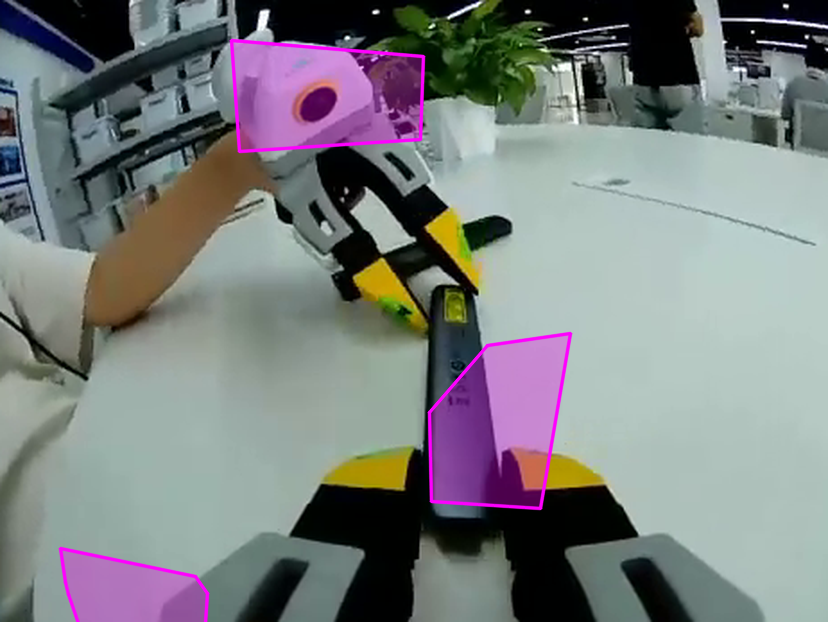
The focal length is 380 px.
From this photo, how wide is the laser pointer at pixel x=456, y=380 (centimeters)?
2.3

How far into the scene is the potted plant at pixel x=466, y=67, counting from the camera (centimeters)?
58.2

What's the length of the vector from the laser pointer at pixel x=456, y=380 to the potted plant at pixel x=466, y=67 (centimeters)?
60.2

